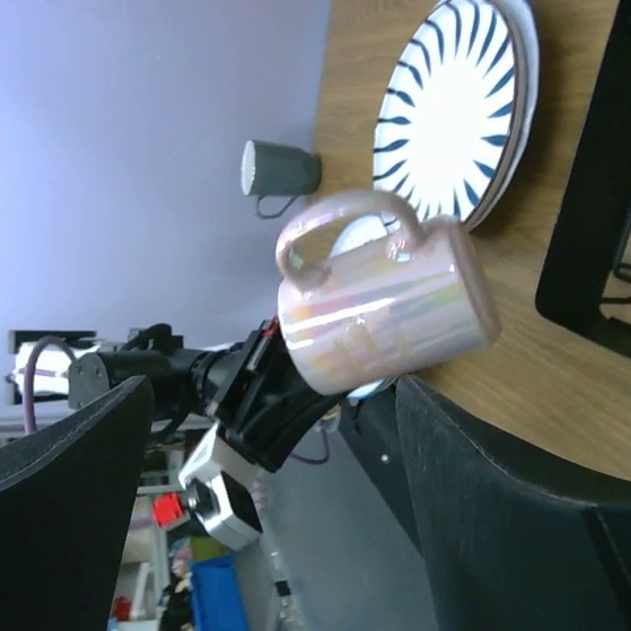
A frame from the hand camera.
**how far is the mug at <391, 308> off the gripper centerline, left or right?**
right by 6.0 centimeters

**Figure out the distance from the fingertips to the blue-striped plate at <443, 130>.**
36.6 centimeters

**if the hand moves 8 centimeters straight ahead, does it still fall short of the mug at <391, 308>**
yes

